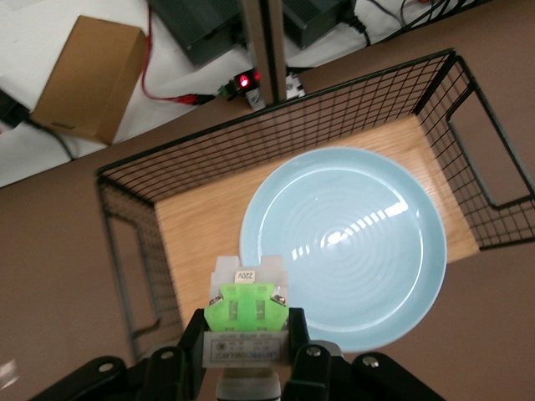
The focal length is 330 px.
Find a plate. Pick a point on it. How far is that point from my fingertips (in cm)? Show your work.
Where the fingertips would meet: pixel (249, 326), depth: about 16.4 cm
Plate: pixel (354, 225), depth: about 30.8 cm
Forward = object depth - fingertip depth = 30.8 - 16.4 = 14.4 cm
Right of the fingertips: about 9.0 cm
Down from the fingertips: about -4.1 cm
Distance = sqrt(forward^2 + right^2 + down^2) = sqrt(14.4^2 + 9.0^2 + (-4.1)^2) = 17.5 cm
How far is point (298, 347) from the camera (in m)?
0.12
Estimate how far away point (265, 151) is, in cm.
32.8
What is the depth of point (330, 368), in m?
0.11
